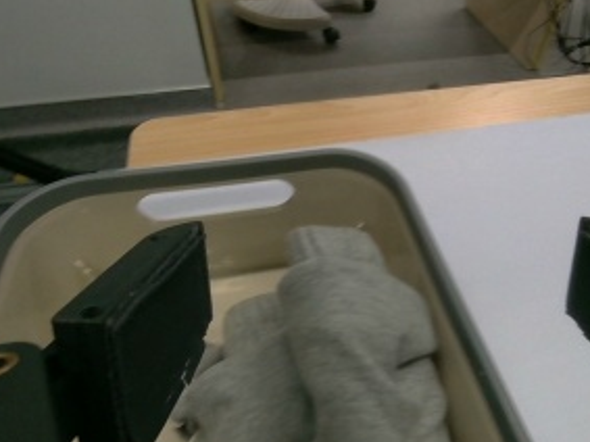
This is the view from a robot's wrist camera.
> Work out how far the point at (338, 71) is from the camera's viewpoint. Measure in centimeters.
In this image, the depth of the point at (338, 71) is roughly 157.7 cm.
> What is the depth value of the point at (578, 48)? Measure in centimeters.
Looking through the camera, the point at (578, 48) is about 154.9 cm away.
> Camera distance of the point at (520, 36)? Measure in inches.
Measured from the camera, the point at (520, 36) is 61.6 in away.
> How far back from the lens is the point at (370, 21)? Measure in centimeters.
Relative to the camera, the point at (370, 21) sits at a depth of 183.7 cm.
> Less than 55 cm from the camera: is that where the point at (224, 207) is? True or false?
true
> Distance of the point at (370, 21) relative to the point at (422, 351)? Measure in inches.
The Euclidean distance from the point at (422, 351) to the point at (370, 21) measures 74.8 in.
